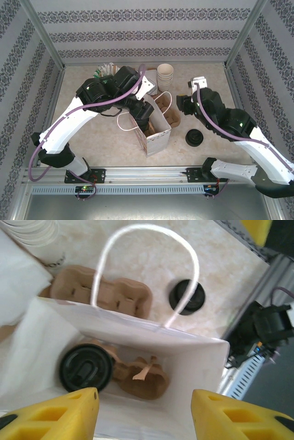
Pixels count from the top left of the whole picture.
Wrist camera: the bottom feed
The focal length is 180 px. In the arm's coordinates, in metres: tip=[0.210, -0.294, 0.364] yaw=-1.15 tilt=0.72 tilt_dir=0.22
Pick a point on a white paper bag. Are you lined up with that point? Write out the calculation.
White paper bag: at (198, 365)
Going straight down, the gripper lands at: (120, 381)
Gap right in the picture ≈ 0.101 m
Gap up in the picture ≈ 0.025 m
Picture right, in the arm's axes = (cos(yaw), sin(yaw)) = (cos(-1.15), sin(-1.15)) = (0.408, -0.913)
Picture up, in the arm's axes = (-sin(yaw), cos(yaw)) = (0.913, 0.408)
Move = gap right × picture right + gap up × picture up = 0.101 × (0.408, -0.913) + 0.025 × (0.913, 0.408) = (0.064, -0.082) m
Target = tip + move = (0.210, -0.294) + (0.064, -0.082) = (0.274, -0.376) m
Length of the move = √(0.064² + (-0.082)²) = 0.104 m
Lined up (within 0.02 m)? 0.104 ≥ 0.02, so no
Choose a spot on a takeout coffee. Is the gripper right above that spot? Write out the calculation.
Takeout coffee: at (86, 367)
Going straight down, the gripper lands at: (120, 381)
Gap right in the picture ≈ -0.060 m
Gap up in the picture ≈ 0.023 m
Picture right, in the arm's axes = (cos(yaw), sin(yaw)) = (cos(-1.15), sin(-1.15)) = (0.408, -0.913)
Picture up, in the arm's axes = (-sin(yaw), cos(yaw)) = (0.913, 0.408)
Move = gap right × picture right + gap up × picture up = -0.060 × (0.408, -0.913) + 0.023 × (0.913, 0.408) = (-0.003, 0.064) m
Target = tip + move = (0.210, -0.294) + (-0.003, 0.064) = (0.207, -0.230) m
Length of the move = √((-0.003)² + 0.064²) = 0.064 m
Lined up (within 0.02 m)? 0.064 ≥ 0.02, so no
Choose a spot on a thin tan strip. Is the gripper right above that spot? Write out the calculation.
Thin tan strip: at (145, 369)
Going straight down, the gripper lands at: (120, 381)
Gap right in the picture ≈ 0.047 m
Gap up in the picture ≈ 0.024 m
Picture right, in the arm's axes = (cos(yaw), sin(yaw)) = (cos(-1.15), sin(-1.15)) = (0.408, -0.913)
Picture up, in the arm's axes = (-sin(yaw), cos(yaw)) = (0.913, 0.408)
Move = gap right × picture right + gap up × picture up = 0.047 × (0.408, -0.913) + 0.024 × (0.913, 0.408) = (0.041, -0.033) m
Target = tip + move = (0.210, -0.294) + (0.041, -0.033) = (0.251, -0.327) m
Length of the move = √(0.041² + (-0.033)²) = 0.053 m
Lined up (within 0.02 m)? 0.053 ≥ 0.02, so no
